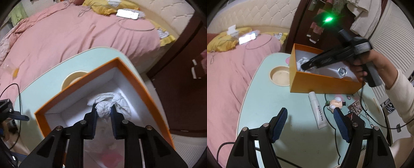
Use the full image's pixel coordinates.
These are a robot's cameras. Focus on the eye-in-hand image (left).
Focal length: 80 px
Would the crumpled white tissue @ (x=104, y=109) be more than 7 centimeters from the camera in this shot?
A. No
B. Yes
B.
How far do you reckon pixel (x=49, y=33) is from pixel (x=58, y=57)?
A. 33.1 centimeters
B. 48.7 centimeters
A.
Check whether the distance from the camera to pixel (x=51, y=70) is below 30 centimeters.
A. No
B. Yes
B.
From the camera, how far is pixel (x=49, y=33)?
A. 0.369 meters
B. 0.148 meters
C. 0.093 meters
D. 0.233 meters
A.
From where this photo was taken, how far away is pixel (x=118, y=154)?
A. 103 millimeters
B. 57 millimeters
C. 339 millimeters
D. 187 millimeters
A.
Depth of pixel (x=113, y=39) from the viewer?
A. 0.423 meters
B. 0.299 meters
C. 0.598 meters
B.
